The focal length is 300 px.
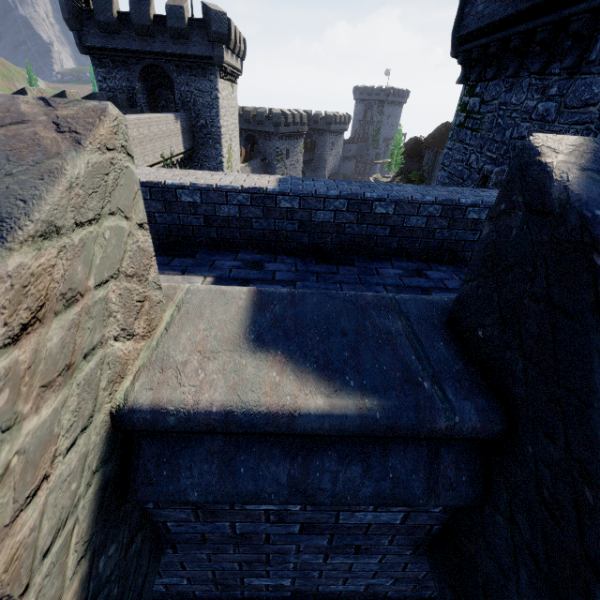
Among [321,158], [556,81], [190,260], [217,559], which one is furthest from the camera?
[321,158]

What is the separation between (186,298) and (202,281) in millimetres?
2388

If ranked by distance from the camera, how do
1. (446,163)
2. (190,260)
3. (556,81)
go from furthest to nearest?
1. (446,163)
2. (556,81)
3. (190,260)

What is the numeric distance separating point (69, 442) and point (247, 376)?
2.10 feet

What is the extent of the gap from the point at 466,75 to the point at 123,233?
13.5 metres

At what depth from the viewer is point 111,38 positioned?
887 inches

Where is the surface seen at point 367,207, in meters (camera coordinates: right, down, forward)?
(1.05, -1.45, 4.71)

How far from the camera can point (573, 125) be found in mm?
6340

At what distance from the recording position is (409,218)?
15.8 feet

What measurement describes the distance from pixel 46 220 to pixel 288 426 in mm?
1062

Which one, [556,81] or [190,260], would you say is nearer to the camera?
[190,260]

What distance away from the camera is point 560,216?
1060 mm

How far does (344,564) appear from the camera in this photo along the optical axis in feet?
6.63

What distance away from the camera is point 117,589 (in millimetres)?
1297

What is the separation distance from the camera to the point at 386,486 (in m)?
1.35

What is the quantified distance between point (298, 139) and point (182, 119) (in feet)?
116

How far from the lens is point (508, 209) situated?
1.31 m

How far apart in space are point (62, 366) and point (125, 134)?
91cm

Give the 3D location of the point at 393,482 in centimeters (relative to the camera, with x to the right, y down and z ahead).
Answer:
(42, 82, 136)

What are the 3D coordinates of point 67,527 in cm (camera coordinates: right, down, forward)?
(-75, 74, 97)

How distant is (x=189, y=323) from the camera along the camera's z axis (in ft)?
5.32

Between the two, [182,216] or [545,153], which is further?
[182,216]

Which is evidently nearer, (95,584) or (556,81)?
(95,584)
